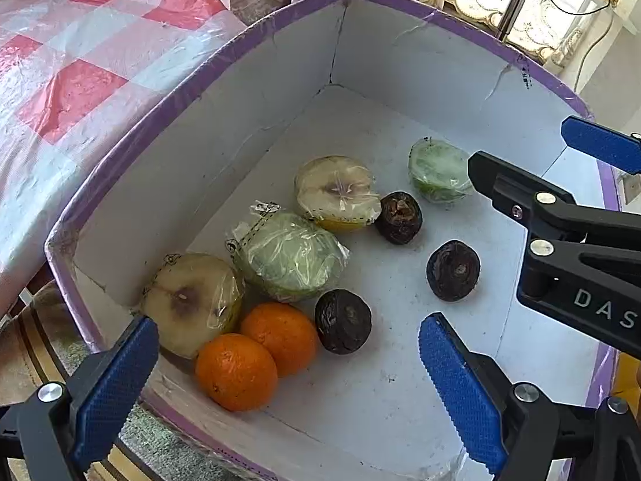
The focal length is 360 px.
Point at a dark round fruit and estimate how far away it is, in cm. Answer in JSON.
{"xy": [343, 320], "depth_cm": 20.1}
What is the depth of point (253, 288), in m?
0.208
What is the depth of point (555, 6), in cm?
103.4
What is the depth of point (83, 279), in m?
0.135
